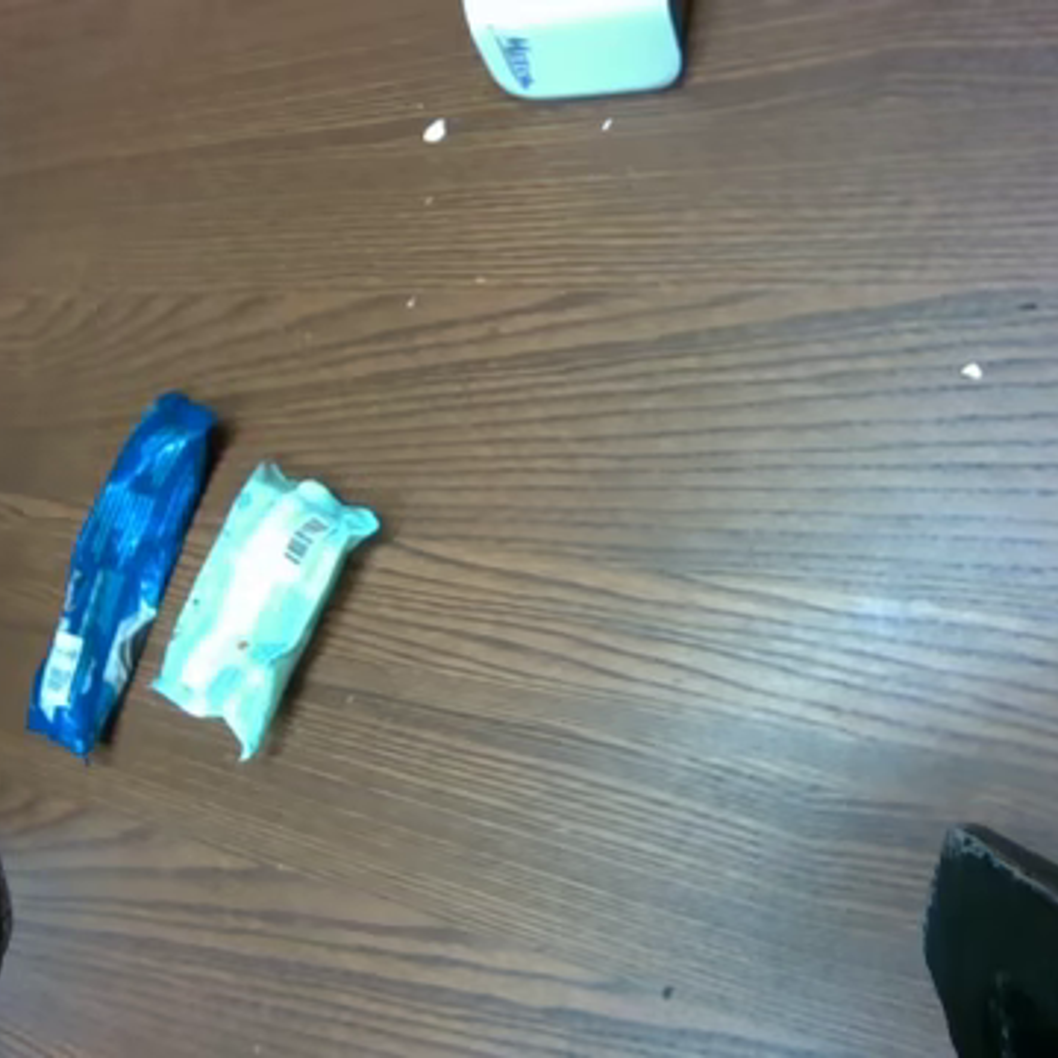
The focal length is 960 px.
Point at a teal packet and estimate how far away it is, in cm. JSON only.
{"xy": [289, 539], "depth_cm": 44.0}
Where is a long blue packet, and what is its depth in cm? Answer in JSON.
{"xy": [133, 530], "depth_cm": 49.0}
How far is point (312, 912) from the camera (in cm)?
44.2
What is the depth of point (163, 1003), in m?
0.472
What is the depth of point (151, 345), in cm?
54.2
